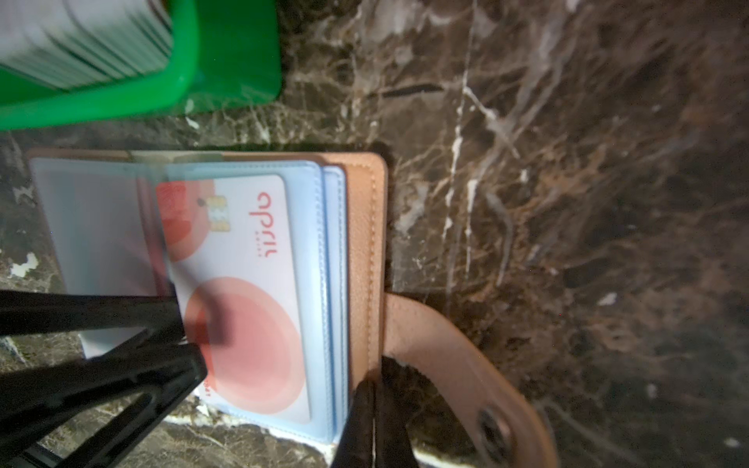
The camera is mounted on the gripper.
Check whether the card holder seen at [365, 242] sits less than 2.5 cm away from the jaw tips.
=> Nope
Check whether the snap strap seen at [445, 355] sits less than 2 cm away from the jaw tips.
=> Nope
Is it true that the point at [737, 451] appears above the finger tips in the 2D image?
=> Nope
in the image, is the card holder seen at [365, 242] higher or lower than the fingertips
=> Higher
